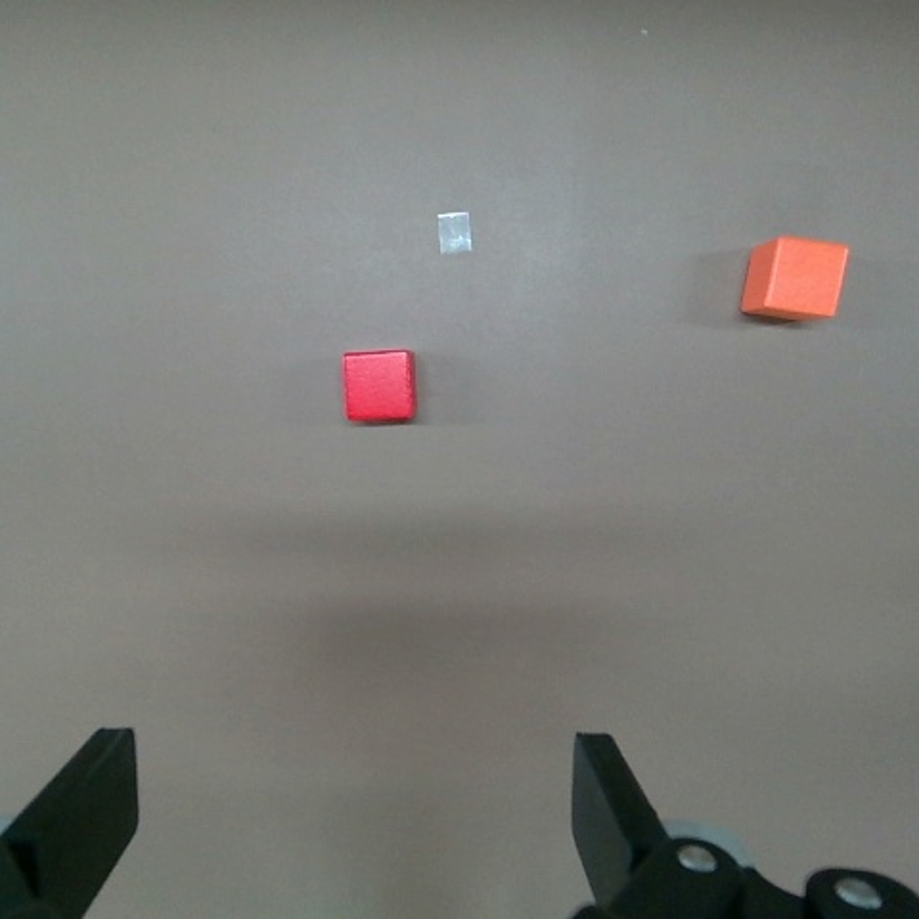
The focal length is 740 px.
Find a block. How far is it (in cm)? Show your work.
Pixel: (795, 276)
Endpoints: (789, 317), (800, 238)
Size in the image = √((800 − 789)² + (317 − 238)²) = 80 px
Physical size ≈ 5.3 cm
Distance = focal length × physical size ÷ size in the image = 740 × 5.3 ÷ 80 = 49.0 cm
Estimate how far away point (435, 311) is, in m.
0.573
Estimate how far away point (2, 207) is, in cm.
58.4
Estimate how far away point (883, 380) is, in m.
0.556
